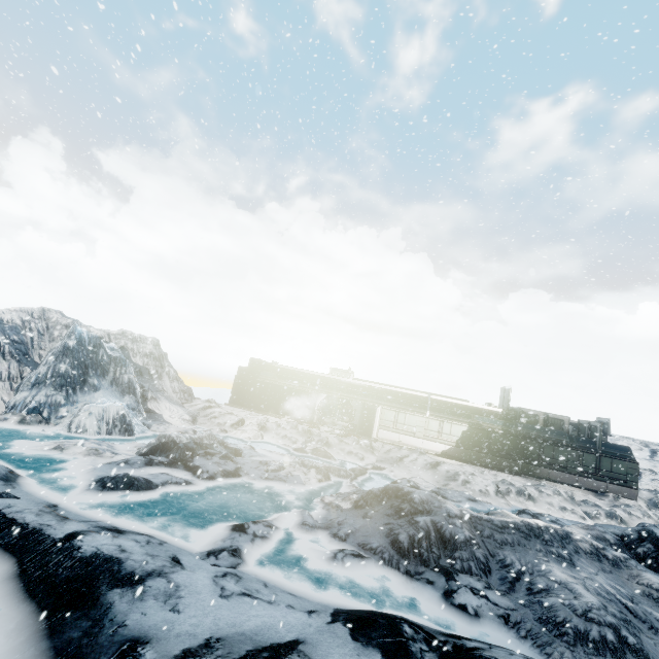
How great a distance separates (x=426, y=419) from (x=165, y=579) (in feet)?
76.2

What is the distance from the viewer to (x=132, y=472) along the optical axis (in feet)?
42.1

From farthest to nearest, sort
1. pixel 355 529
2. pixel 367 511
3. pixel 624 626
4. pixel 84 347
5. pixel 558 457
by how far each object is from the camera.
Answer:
pixel 558 457 > pixel 84 347 > pixel 367 511 > pixel 355 529 > pixel 624 626

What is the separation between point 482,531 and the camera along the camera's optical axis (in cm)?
1116

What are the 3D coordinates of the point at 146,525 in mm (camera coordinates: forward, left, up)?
(9562, 5304, -5693)

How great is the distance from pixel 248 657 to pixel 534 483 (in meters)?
24.9

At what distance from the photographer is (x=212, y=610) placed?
620 centimetres

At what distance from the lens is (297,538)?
10617mm

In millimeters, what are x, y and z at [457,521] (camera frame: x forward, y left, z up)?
(11117, -4325, -6479)

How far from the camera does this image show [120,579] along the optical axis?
650 centimetres

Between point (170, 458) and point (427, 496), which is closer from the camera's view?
point (427, 496)

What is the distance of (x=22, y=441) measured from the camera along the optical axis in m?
13.8

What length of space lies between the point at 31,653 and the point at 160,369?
24708 mm

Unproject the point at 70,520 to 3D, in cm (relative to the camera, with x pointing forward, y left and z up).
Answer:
(838, 659, -486)

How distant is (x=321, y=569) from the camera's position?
9.10 meters

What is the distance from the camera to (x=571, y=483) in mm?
23672

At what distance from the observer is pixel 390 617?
6.82 meters

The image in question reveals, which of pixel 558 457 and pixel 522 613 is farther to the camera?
pixel 558 457

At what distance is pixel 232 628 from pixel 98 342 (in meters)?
23.2

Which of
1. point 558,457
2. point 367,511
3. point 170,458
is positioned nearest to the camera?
point 367,511

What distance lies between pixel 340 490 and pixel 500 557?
25.0ft

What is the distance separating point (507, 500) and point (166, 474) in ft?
62.2

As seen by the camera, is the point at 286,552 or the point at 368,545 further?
the point at 368,545
